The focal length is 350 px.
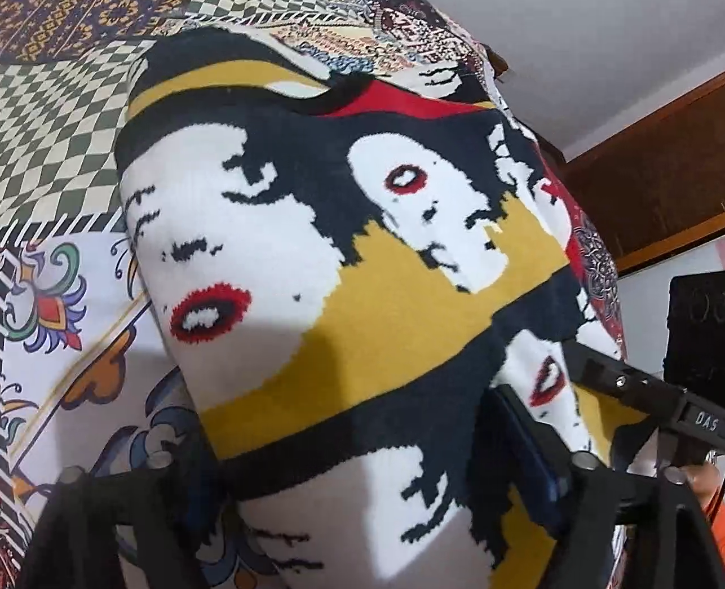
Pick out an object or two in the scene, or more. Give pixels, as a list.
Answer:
- knitted garment [372,297]
- patchwork bedspread [34,122]
- brown wooden door [710,162]

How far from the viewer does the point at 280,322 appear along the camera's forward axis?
0.080 metres

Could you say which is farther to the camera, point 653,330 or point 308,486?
point 653,330

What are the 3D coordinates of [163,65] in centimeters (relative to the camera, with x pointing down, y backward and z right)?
(-9.2, -9.9, -8.0)

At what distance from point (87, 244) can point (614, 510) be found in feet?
0.598

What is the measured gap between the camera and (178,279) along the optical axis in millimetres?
84

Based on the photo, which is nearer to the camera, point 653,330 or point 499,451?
point 499,451

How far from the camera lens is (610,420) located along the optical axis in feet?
0.407

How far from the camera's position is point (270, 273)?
83 millimetres

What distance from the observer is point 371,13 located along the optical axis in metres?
0.342

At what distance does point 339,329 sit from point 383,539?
2.03 inches

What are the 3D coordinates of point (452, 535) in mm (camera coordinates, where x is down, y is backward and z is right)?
(64, -73, 24)

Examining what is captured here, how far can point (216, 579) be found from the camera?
0.076m

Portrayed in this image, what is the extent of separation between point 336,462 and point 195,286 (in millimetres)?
55

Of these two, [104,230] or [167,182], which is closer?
[167,182]

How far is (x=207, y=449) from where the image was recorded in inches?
2.92

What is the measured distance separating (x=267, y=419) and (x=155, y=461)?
0.103 feet

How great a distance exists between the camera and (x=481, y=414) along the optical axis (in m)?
0.091
